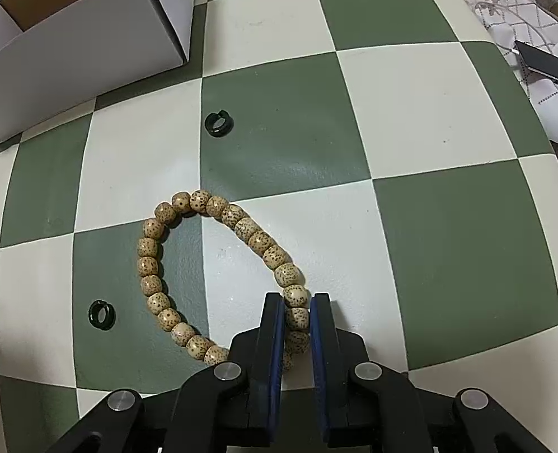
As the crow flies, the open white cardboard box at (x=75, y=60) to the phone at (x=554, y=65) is 65.3 centimeters.
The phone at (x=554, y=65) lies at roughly 39.7 centimeters from the camera.
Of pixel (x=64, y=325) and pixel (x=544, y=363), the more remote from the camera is pixel (x=64, y=325).
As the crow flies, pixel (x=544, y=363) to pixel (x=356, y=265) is 9.4 centimeters.
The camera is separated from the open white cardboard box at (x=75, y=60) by 15.6 centimeters.
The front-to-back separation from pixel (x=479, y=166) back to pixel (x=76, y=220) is 2.7 centimeters.
